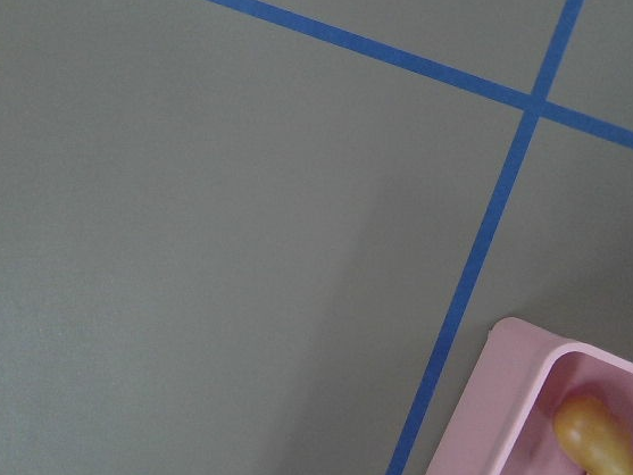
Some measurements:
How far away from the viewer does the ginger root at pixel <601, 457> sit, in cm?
Depth: 30.9 cm.

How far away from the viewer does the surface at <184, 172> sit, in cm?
Depth: 33.6 cm.

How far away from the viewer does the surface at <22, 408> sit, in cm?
Depth: 35.0 cm.

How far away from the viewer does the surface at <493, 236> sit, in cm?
Depth: 33.0 cm.

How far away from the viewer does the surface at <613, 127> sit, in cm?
Depth: 32.1 cm.

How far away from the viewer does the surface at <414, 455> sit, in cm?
Depth: 34.2 cm.

